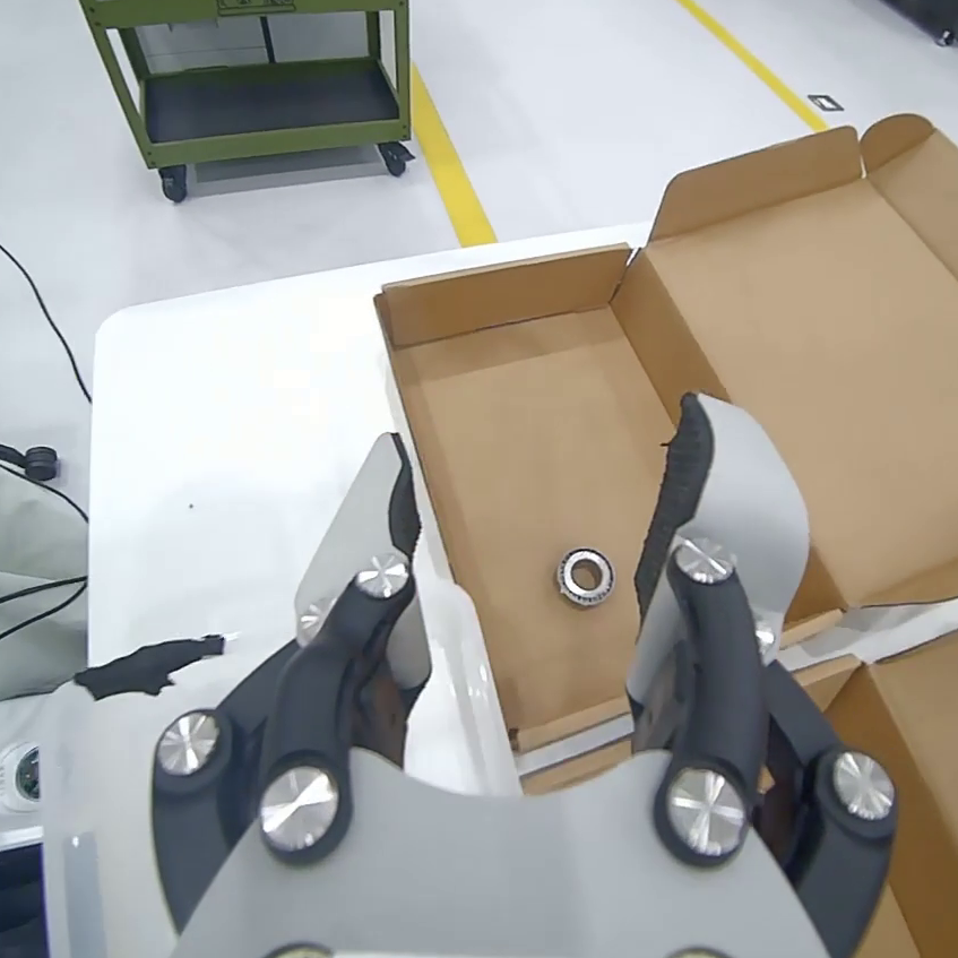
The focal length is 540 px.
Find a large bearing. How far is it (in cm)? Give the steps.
Location: (587, 578)
Opposite edges: (565, 596), (605, 556)
Span in pixels = √((605 - 565)² + (596 - 556)²) = 57 px
Real span ≈ 3.8 cm
Depth = focal length × real span / span in pixels = 540 × 3.8 / 57 = 36.0 cm
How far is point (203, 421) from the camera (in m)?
0.402
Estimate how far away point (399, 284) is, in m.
0.395
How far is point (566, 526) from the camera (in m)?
0.385
